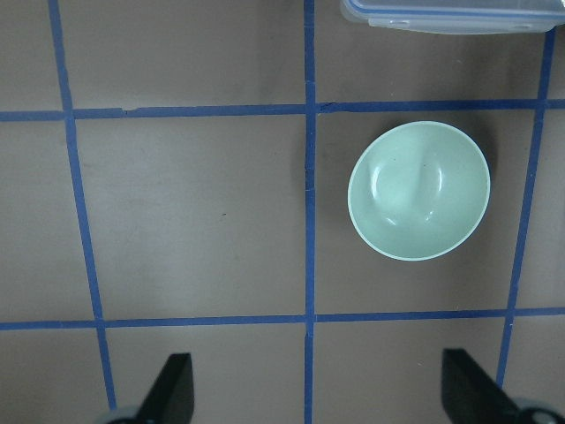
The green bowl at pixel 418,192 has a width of 13 centimeters.
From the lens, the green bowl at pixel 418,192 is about 44 centimeters away.
